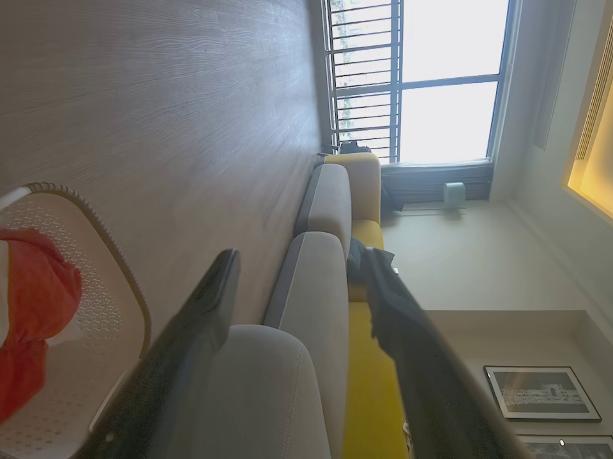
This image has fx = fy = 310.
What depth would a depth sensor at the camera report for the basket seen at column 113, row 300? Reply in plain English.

Judging by eye, the basket seen at column 113, row 300 is 0.47 meters from the camera.

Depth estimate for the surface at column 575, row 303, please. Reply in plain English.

From the lens, the surface at column 575, row 303 is about 2.24 meters away.

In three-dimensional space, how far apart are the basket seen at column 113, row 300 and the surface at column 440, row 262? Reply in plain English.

A string stretched from the basket seen at column 113, row 300 to the surface at column 440, row 262 would measure 2.76 meters.

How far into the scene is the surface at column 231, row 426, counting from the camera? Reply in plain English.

The image puts the surface at column 231, row 426 at a depth of 0.57 meters.

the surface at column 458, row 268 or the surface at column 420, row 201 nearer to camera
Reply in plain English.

In the comparison between the surface at column 458, row 268 and the surface at column 420, row 201, the closer to the camera is the surface at column 458, row 268.

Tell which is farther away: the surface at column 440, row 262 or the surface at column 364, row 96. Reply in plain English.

For the surface at column 440, row 262 versus the surface at column 364, row 96, the deeper object is the surface at column 364, row 96.

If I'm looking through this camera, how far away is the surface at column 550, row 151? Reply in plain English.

The surface at column 550, row 151 sits 2.79 meters from the camera.

